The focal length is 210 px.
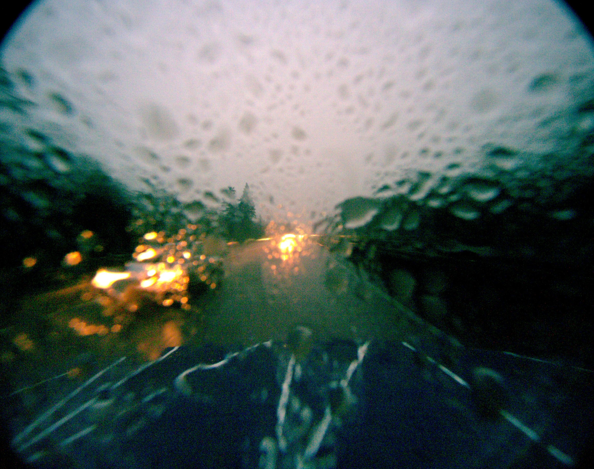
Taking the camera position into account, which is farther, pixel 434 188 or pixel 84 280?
pixel 434 188

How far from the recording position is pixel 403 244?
8.09m

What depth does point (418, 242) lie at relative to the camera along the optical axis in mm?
7056

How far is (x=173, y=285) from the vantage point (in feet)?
16.0

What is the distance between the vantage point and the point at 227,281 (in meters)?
7.49

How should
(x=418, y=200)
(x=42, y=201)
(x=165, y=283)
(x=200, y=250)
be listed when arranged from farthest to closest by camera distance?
(x=418, y=200) → (x=42, y=201) → (x=200, y=250) → (x=165, y=283)

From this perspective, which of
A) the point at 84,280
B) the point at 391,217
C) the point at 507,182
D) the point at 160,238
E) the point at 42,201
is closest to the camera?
the point at 84,280

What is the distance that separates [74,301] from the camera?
6.00 metres

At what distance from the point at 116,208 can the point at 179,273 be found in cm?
4285

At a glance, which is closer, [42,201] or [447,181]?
[42,201]

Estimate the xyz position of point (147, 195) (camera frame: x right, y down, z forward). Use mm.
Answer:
(-53252, -14688, 73689)

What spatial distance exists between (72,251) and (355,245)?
26.9 m

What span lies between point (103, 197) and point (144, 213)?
489 inches

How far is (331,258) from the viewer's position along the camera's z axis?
1387 cm

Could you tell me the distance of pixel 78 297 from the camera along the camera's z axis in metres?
6.36

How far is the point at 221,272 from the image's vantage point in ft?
25.2

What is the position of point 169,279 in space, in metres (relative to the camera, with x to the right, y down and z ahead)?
(-3.11, 1.04, 5.04)

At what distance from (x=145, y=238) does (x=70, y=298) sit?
1206 inches

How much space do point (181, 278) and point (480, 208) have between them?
50.1 m

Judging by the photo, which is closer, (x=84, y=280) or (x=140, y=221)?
(x=84, y=280)

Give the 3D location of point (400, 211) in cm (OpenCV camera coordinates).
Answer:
(2896, -706, 5895)

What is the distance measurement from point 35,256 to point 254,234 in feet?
149

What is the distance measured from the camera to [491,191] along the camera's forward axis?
1546 inches
